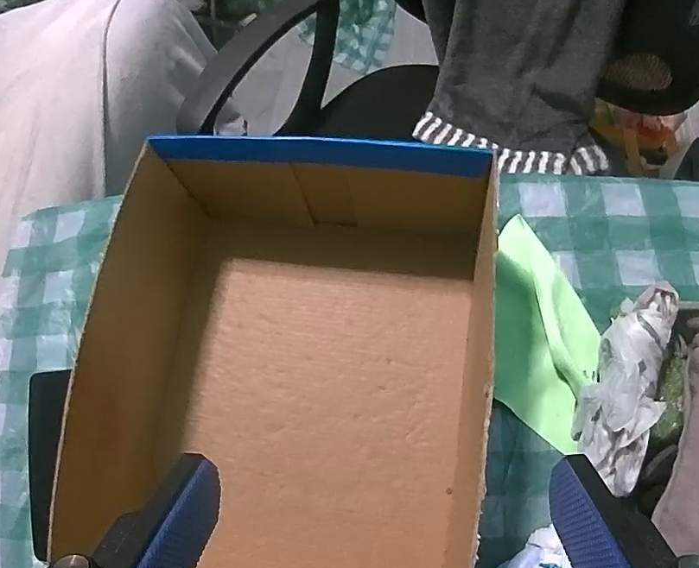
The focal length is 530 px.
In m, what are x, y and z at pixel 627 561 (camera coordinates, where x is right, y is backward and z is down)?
(0.046, -0.070, 0.045)

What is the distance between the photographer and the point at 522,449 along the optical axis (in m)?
0.332

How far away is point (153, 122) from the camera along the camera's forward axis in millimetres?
1014

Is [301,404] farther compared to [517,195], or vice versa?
[517,195]

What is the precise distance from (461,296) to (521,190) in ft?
0.341

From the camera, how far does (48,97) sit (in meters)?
0.874

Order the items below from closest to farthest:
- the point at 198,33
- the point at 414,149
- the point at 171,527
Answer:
the point at 171,527 → the point at 414,149 → the point at 198,33

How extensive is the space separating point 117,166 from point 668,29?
90.3cm

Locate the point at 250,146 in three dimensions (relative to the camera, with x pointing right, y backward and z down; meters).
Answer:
(-0.062, -0.319, -0.086)

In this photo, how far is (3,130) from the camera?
2.846ft

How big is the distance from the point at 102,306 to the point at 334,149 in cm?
17.0

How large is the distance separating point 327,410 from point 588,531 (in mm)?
281

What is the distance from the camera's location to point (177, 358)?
0.385 meters

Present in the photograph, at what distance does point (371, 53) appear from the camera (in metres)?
1.382

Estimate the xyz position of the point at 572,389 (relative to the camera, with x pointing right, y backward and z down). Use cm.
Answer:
(15.4, -33.8, 7.2)

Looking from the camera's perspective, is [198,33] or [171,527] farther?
[198,33]

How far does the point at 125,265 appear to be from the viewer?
32.0cm

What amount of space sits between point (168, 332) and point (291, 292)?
0.318 ft

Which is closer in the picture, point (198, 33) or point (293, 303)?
point (293, 303)

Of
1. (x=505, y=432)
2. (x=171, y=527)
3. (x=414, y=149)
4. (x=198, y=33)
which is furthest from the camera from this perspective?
(x=198, y=33)

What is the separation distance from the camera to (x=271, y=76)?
55.21 inches

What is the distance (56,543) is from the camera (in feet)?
0.805
